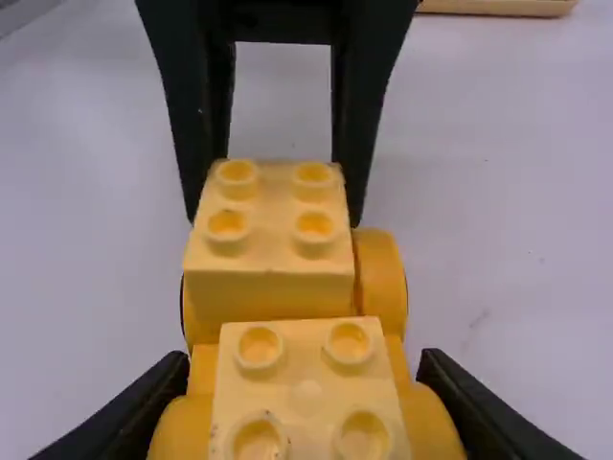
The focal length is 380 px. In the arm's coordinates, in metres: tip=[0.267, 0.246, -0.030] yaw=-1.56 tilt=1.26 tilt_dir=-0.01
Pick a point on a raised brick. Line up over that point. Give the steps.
Raised brick: at (269, 249)
Going straight down, the gripper lands at: (310, 372)
Error right in the image ≈ -0.010 m
Error up in the image ≈ 0.008 m
Image right, in the arm's axes = (cos(yaw), sin(yaw)) = (cos(-1.56), sin(-1.56)) = (0.011, -1.000)
Image up, in the arm's axes = (-sin(yaw), cos(yaw)) = (1.000, 0.011)
Move = error right · image right + error up · image up = -0.010 · (0.011, -1.000) + 0.008 · (1.000, 0.011) = (0.008, 0.010) m
New position = tip + move = (0.267, 0.246) + (0.008, 0.010) = (0.275, 0.256) m
Distance to move = √(0.008² + 0.010²) = 0.013 m
Lined up already (within 0.02 m)? 0.013 < 0.02, so yes
